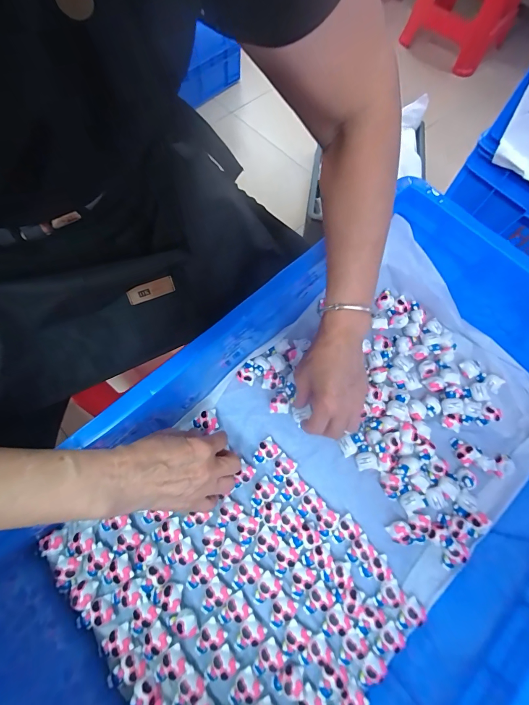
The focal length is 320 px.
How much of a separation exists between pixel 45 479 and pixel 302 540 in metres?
0.278

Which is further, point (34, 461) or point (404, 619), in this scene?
point (404, 619)

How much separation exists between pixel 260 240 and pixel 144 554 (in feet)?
1.363

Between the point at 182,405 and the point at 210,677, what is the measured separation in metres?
0.286

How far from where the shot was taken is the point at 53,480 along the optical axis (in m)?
0.236

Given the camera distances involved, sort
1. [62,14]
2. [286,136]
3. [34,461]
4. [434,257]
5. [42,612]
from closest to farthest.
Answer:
[62,14] → [34,461] → [42,612] → [434,257] → [286,136]

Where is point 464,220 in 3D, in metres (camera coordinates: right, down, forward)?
(0.246, -0.162, 0.399)

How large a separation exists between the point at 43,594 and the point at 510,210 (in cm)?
87.2

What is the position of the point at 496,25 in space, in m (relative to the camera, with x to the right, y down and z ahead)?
(1.152, -1.622, 1.606)

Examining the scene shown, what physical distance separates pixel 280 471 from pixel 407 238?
36.0 centimetres

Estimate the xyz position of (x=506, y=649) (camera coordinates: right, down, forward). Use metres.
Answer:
(0.199, 0.245, 0.267)

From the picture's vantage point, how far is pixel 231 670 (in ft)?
1.085

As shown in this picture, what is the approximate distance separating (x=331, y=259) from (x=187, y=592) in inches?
15.60

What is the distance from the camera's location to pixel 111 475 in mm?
262

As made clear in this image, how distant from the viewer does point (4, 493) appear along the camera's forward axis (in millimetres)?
219

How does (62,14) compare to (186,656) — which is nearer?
(62,14)

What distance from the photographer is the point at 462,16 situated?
156.4 centimetres

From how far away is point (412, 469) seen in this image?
0.397 m

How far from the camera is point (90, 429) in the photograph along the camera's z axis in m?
0.290

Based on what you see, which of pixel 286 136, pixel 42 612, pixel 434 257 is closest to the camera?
pixel 42 612

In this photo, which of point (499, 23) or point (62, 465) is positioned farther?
point (499, 23)

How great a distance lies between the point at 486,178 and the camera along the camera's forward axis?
0.560m

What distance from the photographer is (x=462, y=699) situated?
0.302m
